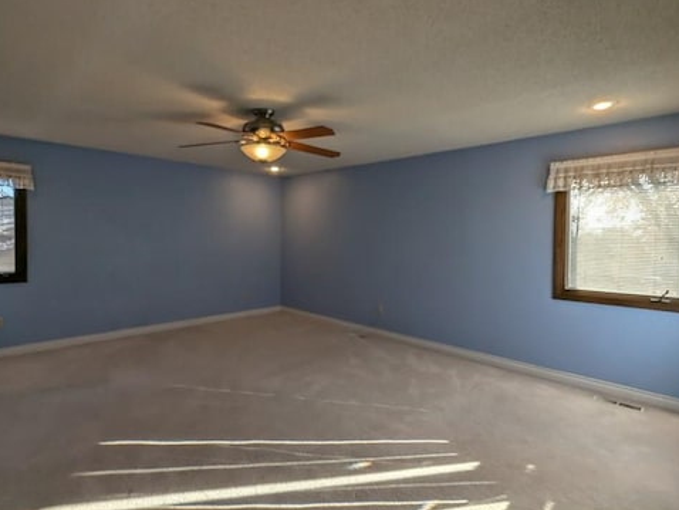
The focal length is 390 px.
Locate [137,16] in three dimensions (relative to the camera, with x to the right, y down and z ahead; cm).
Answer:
(-93, -109, 168)

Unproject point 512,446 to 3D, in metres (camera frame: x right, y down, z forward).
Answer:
(1.09, 1.22, 2.63)

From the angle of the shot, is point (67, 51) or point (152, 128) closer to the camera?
point (67, 51)

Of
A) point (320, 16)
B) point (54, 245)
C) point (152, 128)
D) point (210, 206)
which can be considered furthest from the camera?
point (210, 206)

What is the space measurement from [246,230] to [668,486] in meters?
5.24

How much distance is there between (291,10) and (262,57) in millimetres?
481

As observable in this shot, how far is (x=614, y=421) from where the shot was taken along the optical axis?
10.0ft

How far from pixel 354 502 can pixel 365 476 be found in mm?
212

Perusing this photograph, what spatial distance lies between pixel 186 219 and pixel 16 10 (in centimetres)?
385

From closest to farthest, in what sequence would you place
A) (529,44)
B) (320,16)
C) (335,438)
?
1. (320,16)
2. (529,44)
3. (335,438)

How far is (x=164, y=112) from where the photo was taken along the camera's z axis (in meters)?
3.05

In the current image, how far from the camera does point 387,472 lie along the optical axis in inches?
90.0

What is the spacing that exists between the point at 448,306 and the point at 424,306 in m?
0.32

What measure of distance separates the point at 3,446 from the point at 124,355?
1787mm

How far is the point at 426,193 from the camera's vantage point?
4.72m

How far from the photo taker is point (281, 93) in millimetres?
2642

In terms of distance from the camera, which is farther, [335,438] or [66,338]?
[66,338]

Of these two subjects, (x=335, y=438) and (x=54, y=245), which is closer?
(x=335, y=438)

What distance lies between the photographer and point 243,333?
202 inches

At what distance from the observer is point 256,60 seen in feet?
7.01

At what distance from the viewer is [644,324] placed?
341 cm

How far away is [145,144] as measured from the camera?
4142 mm

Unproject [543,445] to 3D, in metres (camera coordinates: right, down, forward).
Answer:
(1.30, 1.22, 2.67)
